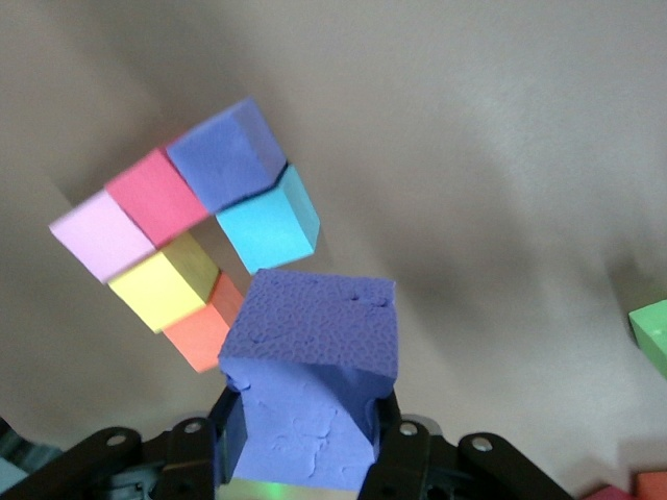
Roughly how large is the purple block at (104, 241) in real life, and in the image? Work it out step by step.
True size ~ 6.1 cm
Edges: (75, 208), (127, 267)
Apparent size = sqrt((127 - 75)**2 + (267 - 208)**2) = 79 px
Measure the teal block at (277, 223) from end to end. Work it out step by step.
True size ~ 7.7 cm
Edges: (235, 248), (311, 203)
Apparent size = sqrt((311 - 235)**2 + (248 - 203)**2) = 88 px
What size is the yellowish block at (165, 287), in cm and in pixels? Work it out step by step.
True size ~ 8.3 cm
Edges: (132, 309), (210, 259)
Apparent size = sqrt((210 - 132)**2 + (309 - 259)**2) = 93 px
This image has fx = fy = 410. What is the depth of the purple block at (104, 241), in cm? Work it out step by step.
Depth = focal length * true size / apparent size = 410 * 6.1 / 79 = 31.7 cm
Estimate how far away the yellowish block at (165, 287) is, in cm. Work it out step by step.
Depth = focal length * true size / apparent size = 410 * 8.3 / 93 = 36.6 cm
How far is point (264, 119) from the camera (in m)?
0.332
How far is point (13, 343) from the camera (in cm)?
47.6
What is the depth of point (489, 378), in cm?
46.8
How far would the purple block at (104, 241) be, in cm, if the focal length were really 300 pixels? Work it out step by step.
Depth = focal length * true size / apparent size = 300 * 6.1 / 79 = 23.2 cm
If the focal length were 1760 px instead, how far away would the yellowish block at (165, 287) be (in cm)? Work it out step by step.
Depth = focal length * true size / apparent size = 1760 * 8.3 / 93 = 157.1 cm
